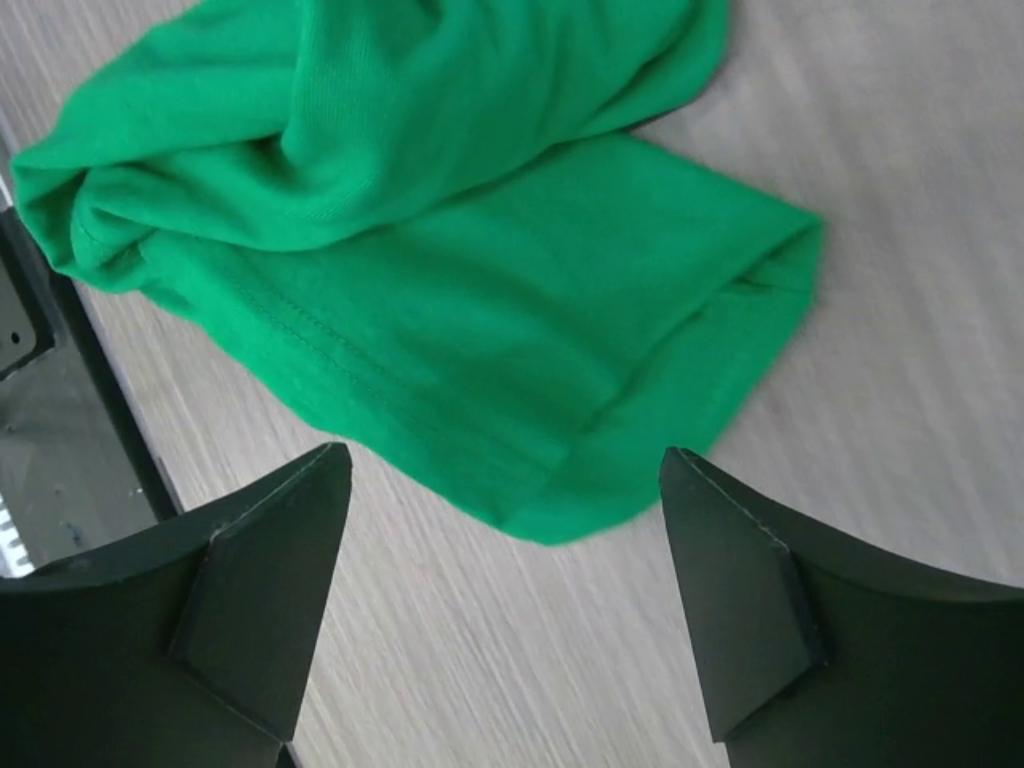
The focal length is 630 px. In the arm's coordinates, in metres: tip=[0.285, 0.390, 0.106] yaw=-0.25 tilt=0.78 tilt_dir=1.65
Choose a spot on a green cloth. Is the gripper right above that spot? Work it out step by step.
Green cloth: at (392, 199)
Going straight down, the gripper lands at: (559, 416)
Gap right in the picture ≈ -0.031 m
Gap up in the picture ≈ 0.062 m
Picture right, in the arm's axes = (cos(yaw), sin(yaw)) = (cos(-0.25), sin(-0.25)) = (0.969, -0.247)
Picture up, in the arm's axes = (-sin(yaw), cos(yaw)) = (0.247, 0.969)
Move = gap right × picture right + gap up × picture up = -0.031 × (0.969, -0.247) + 0.062 × (0.247, 0.969) = (-0.015, 0.068) m
Target = tip + move = (0.285, 0.390) + (-0.015, 0.068) = (0.270, 0.458) m
Distance to move = √((-0.015)² + 0.068²) = 0.070 m
Lined up (within 0.02 m)? 0.070 ≥ 0.02, so no
